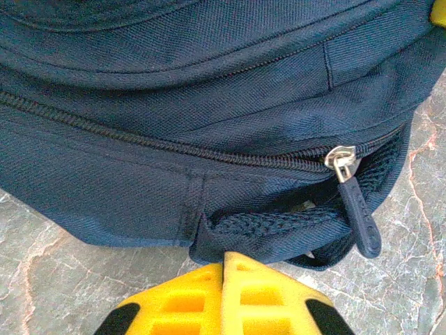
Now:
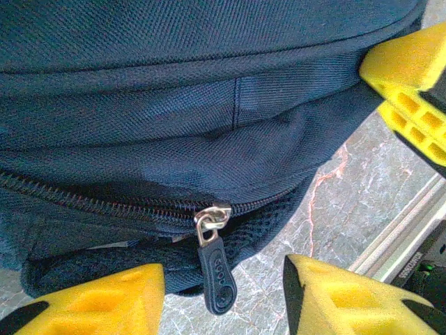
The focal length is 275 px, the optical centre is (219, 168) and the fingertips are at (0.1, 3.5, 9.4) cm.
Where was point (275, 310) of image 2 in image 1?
[411, 297]
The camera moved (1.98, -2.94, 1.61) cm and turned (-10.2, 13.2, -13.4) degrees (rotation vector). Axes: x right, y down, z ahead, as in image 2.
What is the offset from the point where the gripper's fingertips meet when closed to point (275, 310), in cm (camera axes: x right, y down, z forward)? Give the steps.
Match in image 1: (411, 297)
Lens distortion: small
With the camera's turn undone = (411, 297) rotated by (10.2, -13.2, 13.4) degrees = (297, 258)
Parallax in y = 258 − 310 = -52 px
Pixels from centre = 258 − 168 = 90 px
Depth = (focal length × move down − pixels from centre × move ahead) / parallax = (275 × (-2.94) − 90 × 1.61) / (-52) = (-808.5 − 144.9) / (-52) = -953.4 / (-52) = 18.3 cm
Right of the camera ≈ 3.8 cm
Down from the camera ≈ 9.6 cm
Offset = (right, down, depth) − fingertips = (3.8, 9.6, 18.3) − (0.1, 3.5, 9.4) = (3.7, 6.1, 8.9) cm
Between the fingers? no
